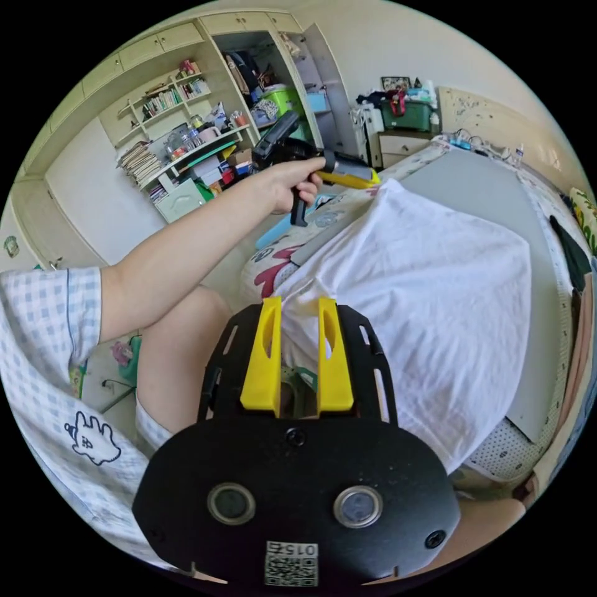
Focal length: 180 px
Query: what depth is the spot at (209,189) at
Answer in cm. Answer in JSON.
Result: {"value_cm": 220.9}
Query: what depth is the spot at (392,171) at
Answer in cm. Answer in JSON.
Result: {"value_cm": 71.8}
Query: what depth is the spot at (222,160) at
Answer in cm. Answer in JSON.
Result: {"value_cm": 221.8}
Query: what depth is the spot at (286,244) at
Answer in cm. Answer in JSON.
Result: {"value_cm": 47.9}
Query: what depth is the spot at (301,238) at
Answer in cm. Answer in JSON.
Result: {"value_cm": 48.3}
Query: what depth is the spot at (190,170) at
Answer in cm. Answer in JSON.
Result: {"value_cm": 189.5}
